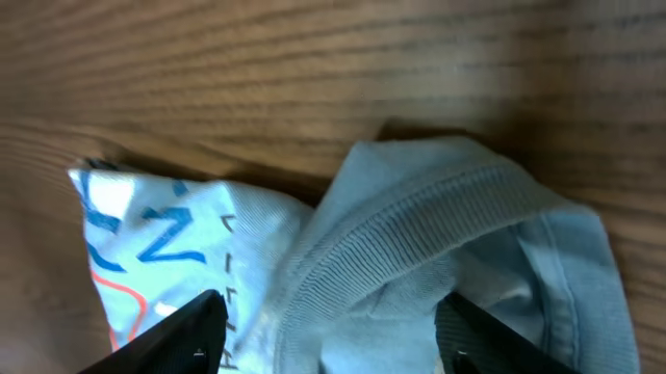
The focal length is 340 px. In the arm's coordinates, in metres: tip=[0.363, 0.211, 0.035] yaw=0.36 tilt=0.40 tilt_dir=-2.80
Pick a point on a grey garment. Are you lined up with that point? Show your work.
Grey garment: at (435, 222)
Where the gripper would land: (329, 309)
Error right in the picture ≈ 0.024 m
Error up in the picture ≈ 0.027 m
Picture right, in the arm's axes = (cos(yaw), sin(yaw)) = (cos(0.36), sin(0.36)) = (0.936, 0.352)
Picture up, in the arm's axes = (-sin(yaw), cos(yaw)) = (-0.352, 0.936)
Move = error right · picture right + error up · picture up = 0.024 · (0.936, 0.352) + 0.027 · (-0.352, 0.936) = (0.013, 0.034) m
Target = tip + move = (0.363, 0.211) + (0.013, 0.034) = (0.376, 0.245) m
Length of the move = √(0.013² + 0.034²) = 0.036 m
Lined up (within 0.02 m)? 0.036 ≥ 0.02, so no
